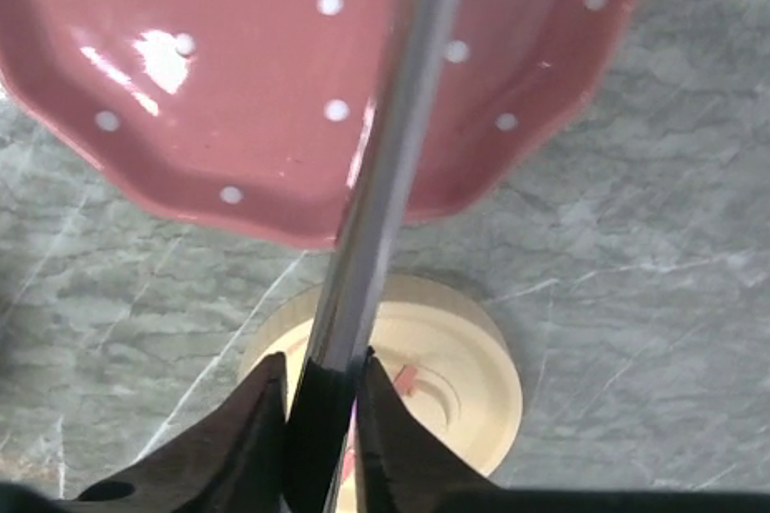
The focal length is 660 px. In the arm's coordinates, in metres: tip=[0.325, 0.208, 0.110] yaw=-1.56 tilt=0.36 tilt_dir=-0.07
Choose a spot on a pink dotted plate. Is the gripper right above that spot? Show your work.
Pink dotted plate: pixel (194, 35)
Where the gripper would land: (319, 369)
Error right in the image ≈ -0.036 m
Error up in the image ≈ 0.059 m
Image right, in the arm's axes = (cos(yaw), sin(yaw)) = (cos(-1.56), sin(-1.56)) = (0.011, -1.000)
Image up, in the arm's axes = (-sin(yaw), cos(yaw)) = (1.000, 0.011)
Move = error right × image right + error up × image up = -0.036 × (0.011, -1.000) + 0.059 × (1.000, 0.011) = (0.059, 0.037) m
Goal = tip + move = (0.325, 0.208) + (0.059, 0.037) = (0.384, 0.245) m
Distance to move = √(0.059² + 0.037²) = 0.070 m
Lined up (within 0.02 m)? 0.070 ≥ 0.02, so no
